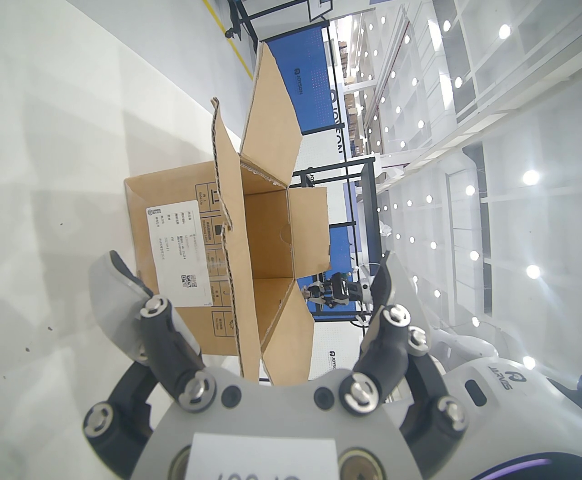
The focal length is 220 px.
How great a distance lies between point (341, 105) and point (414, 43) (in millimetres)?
2557

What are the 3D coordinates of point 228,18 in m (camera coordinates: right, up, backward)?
(-0.558, 2.523, -2.262)

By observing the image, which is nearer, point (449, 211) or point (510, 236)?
point (510, 236)

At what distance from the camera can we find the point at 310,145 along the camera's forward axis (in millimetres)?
3177

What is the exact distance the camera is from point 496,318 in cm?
379.8

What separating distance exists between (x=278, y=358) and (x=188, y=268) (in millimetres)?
168

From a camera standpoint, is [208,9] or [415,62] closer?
[208,9]

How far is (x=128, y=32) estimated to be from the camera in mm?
992

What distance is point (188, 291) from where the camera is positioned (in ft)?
0.885

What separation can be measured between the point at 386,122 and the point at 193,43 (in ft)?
15.916

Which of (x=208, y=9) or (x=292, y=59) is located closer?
(x=208, y=9)

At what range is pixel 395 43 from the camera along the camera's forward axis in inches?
150.74

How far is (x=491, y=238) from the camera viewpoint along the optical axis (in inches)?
148.32

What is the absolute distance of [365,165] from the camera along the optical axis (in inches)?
42.86

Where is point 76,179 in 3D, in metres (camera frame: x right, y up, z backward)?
(-0.218, 0.070, -0.222)

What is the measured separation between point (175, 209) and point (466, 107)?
507.1 centimetres

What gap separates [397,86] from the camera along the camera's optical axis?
456.7 centimetres
